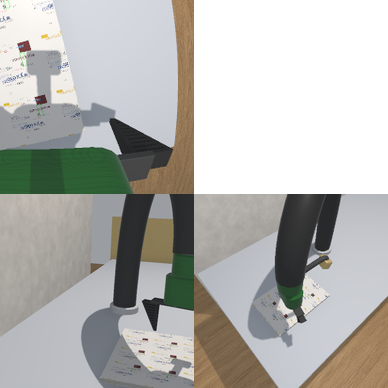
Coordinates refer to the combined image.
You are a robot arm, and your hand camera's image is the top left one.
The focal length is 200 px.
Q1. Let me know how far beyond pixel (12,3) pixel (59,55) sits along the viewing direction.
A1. ~37 millimeters.

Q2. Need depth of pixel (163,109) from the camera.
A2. ~298 millimeters.

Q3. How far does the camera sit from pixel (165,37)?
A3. ~248 millimeters.

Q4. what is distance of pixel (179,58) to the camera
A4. ~1022 millimeters.

